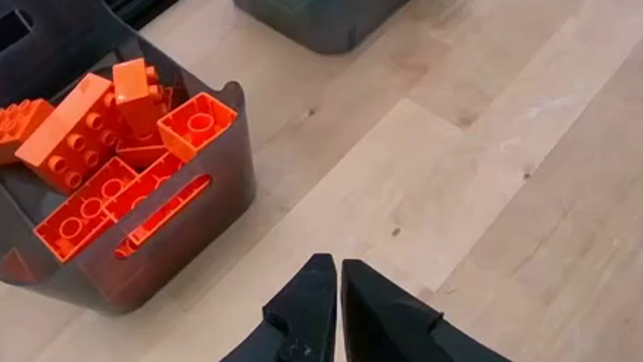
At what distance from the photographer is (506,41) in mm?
343

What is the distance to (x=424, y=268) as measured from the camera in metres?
0.261

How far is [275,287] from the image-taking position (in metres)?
0.263

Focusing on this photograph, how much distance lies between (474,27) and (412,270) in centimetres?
19.2

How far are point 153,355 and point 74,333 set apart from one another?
0.168 ft

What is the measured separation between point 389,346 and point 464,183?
0.763 feet

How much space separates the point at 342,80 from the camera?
1.105ft

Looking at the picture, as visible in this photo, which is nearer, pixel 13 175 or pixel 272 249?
pixel 272 249

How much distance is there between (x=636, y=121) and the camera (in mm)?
300

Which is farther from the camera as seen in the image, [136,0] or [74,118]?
[136,0]

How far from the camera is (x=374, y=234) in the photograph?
0.274 metres

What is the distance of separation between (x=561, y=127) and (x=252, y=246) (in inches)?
7.92

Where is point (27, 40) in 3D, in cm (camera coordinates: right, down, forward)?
(-19.9, -9.5, 31.2)

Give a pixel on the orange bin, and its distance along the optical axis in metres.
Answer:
(66, 174), 0.262 metres

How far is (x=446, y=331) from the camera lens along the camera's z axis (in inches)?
2.75

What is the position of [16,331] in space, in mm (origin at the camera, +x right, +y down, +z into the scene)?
(-177, 88, 260)

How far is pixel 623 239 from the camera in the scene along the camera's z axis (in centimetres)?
26.1

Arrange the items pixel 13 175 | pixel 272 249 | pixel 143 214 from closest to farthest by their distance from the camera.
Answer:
pixel 143 214
pixel 272 249
pixel 13 175
